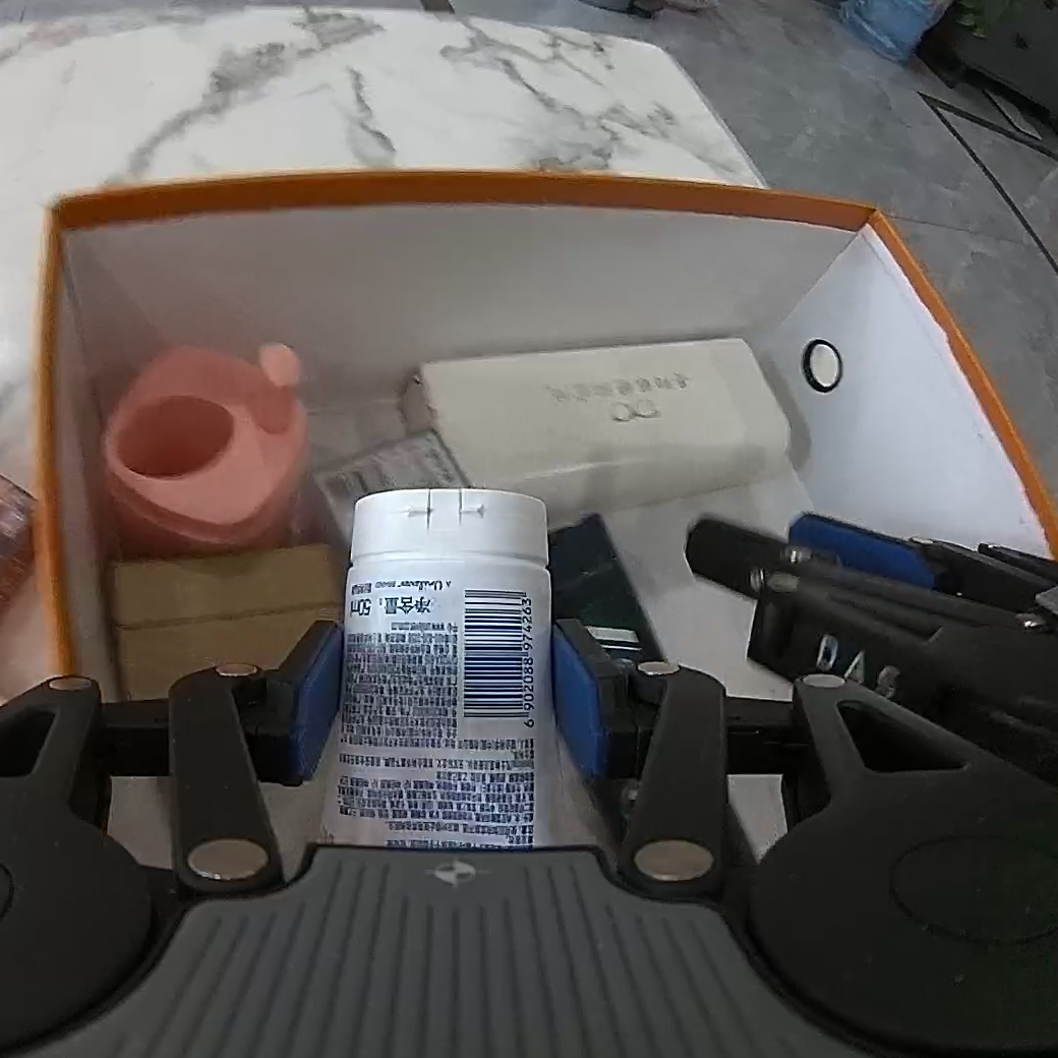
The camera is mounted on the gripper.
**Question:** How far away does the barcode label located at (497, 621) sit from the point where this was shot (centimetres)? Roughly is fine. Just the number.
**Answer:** 14

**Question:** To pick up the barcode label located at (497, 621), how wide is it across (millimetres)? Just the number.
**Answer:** 13

